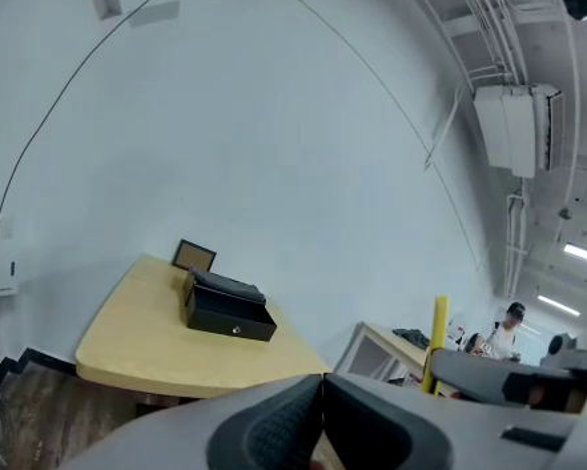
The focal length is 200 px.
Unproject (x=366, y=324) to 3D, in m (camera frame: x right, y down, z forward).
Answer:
(0.541, 0.657, 1.328)

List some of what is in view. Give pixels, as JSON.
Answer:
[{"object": "person", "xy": [507, 328]}, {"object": "black box", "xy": [229, 310]}]

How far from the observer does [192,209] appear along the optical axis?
2.550 ft

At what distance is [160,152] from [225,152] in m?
0.25

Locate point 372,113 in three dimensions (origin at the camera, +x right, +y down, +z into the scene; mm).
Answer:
(435, -727, 1069)

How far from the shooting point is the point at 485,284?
9.784 ft

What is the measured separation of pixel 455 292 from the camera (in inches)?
85.75

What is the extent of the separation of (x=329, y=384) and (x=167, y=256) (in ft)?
2.79

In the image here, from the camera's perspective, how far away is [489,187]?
2.16 m

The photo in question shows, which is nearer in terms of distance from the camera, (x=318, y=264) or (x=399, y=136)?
(x=318, y=264)

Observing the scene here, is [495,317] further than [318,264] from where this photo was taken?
Yes

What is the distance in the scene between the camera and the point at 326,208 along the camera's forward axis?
1045mm

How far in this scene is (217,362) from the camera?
348 mm

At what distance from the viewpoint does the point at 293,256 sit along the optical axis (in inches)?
39.61

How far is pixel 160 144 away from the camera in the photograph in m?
0.69

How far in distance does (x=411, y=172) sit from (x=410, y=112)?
42.7cm

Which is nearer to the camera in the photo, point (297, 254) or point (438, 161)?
point (297, 254)

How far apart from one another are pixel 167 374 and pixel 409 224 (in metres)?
1.60
